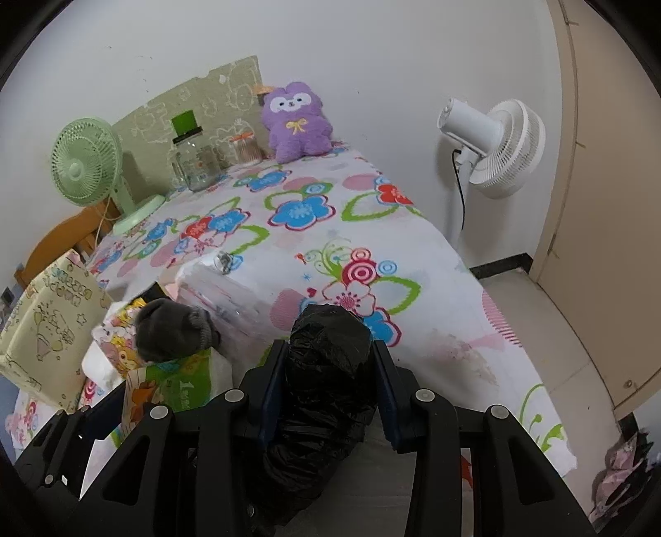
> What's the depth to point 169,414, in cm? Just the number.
6.3
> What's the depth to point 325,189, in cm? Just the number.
33.1
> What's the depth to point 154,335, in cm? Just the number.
12.2
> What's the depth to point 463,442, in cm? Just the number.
6.2
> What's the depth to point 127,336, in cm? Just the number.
14.1
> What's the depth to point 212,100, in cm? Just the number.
47.0
